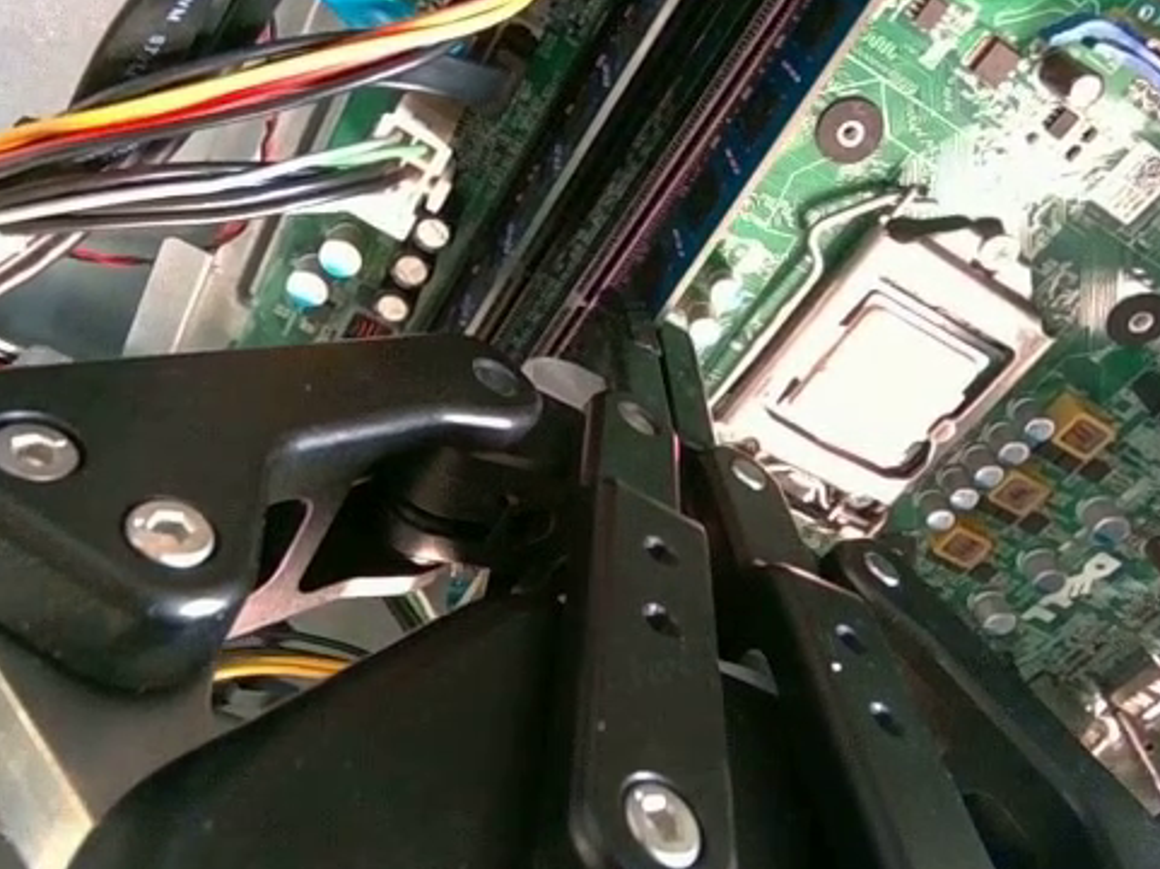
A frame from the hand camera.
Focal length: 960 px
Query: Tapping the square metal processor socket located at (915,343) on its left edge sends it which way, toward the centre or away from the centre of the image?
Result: Away from the centre.
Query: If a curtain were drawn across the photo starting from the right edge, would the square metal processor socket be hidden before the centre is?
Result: Yes.
